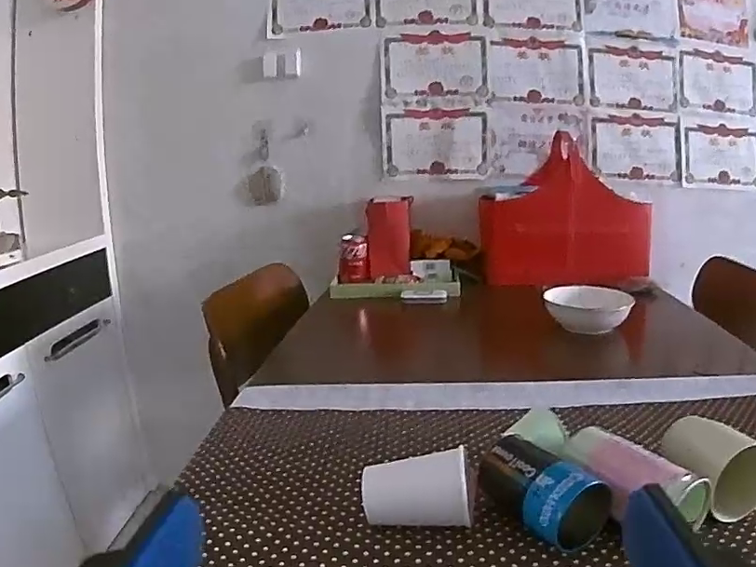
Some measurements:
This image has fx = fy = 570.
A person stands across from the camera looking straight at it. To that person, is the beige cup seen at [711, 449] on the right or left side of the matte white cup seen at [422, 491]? left
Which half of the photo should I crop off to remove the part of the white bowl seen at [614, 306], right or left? right
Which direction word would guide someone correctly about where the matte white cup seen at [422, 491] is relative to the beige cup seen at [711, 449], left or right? left
